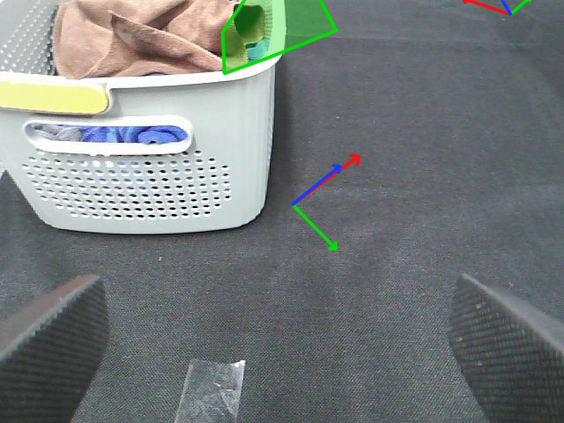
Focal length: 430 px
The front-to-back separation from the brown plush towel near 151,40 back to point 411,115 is thirteen centimetres.
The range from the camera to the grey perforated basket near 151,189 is thirty-seven centimetres.
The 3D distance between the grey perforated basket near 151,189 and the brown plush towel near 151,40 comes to sixteen centimetres.
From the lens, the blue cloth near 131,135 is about thirty-three centimetres away.
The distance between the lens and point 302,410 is thirty-three centimetres.
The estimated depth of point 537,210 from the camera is forty-seven centimetres.
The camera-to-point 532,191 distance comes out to forty-nine centimetres.
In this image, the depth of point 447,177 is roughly fifty centimetres.
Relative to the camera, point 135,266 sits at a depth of forty-one centimetres.
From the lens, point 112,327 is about thirty-seven centimetres away.
